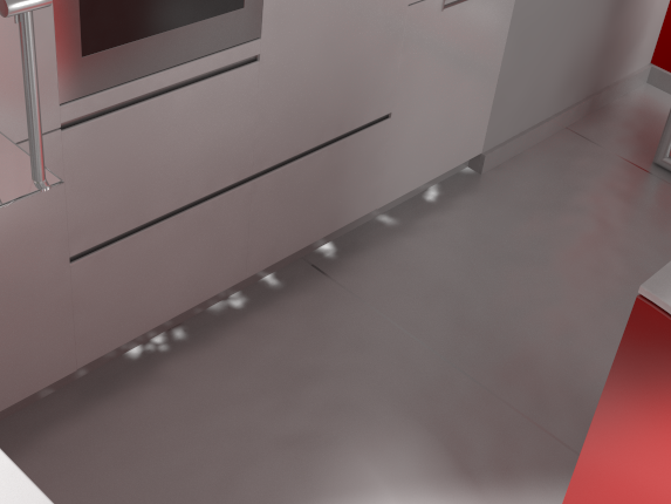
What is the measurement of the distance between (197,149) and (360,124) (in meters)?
0.67

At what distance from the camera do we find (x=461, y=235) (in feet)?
12.1

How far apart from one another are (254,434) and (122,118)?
36.8 inches

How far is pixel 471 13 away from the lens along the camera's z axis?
11.2 feet

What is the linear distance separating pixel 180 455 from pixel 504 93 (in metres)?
1.86

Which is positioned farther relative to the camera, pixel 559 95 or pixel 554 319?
pixel 559 95

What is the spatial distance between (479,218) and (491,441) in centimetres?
107

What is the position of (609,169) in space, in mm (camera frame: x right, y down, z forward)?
(1115, -336, 4145)

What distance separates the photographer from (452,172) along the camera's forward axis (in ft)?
13.1

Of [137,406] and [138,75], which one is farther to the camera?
[137,406]

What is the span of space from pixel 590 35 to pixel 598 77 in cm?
31

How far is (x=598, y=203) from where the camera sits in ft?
12.9

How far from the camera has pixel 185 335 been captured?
3.16 m

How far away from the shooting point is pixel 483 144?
3937mm

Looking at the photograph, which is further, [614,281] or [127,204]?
[614,281]

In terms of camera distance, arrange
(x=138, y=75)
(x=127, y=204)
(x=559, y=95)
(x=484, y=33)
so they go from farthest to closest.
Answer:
(x=559, y=95) > (x=484, y=33) > (x=127, y=204) > (x=138, y=75)

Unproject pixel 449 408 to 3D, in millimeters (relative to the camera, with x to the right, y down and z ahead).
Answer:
(332, 456, 3026)

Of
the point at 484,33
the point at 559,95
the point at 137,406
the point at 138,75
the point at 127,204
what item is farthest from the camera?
the point at 559,95

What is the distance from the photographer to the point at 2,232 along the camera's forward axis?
96.3 inches

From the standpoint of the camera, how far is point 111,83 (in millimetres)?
2451

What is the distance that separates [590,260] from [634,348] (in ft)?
4.81

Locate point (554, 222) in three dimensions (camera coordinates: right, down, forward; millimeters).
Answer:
(815, -111, 3814)

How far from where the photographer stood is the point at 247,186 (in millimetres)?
3015
